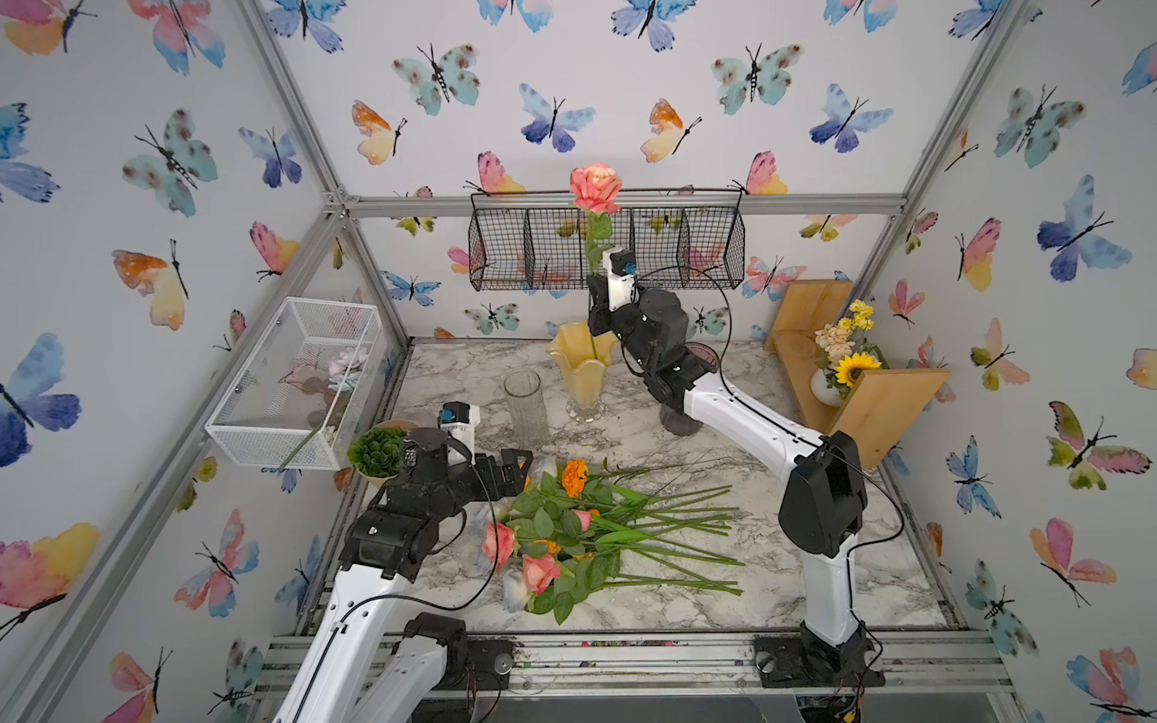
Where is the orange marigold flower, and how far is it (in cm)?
(575, 473), 88.0 cm
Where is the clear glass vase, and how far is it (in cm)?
(523, 387), 95.5 cm
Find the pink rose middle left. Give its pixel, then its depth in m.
(501, 538), 0.766 m
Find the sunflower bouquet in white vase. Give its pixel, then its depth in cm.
(842, 362), 83.8 cm
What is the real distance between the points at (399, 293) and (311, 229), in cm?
28.0
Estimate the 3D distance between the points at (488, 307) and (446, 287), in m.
0.115
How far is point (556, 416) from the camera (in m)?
1.079
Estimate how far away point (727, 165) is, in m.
0.921
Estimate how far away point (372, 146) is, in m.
0.881
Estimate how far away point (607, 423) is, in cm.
107.0
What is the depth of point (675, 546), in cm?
88.0
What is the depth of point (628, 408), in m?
1.095
